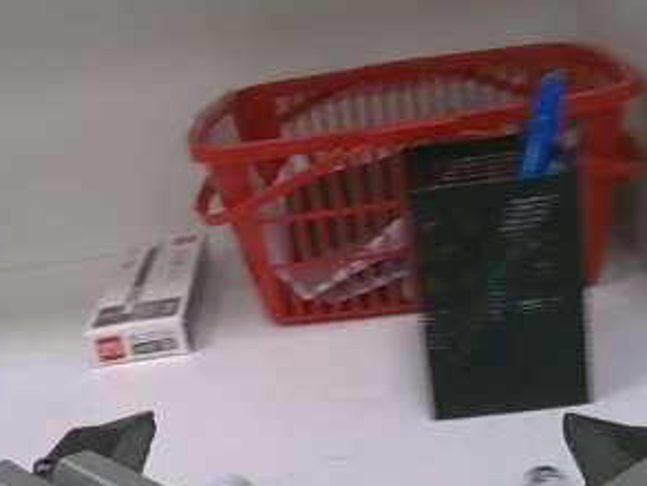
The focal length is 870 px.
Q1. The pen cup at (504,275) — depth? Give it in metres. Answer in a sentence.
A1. The z-distance from the camera to the pen cup at (504,275) is 0.365 m.

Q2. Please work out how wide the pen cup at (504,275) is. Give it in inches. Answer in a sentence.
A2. For the pen cup at (504,275), the width is 2.8 in.

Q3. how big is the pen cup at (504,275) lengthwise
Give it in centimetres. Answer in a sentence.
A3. The physical length of the pen cup at (504,275) comes to roughly 13.0 cm.

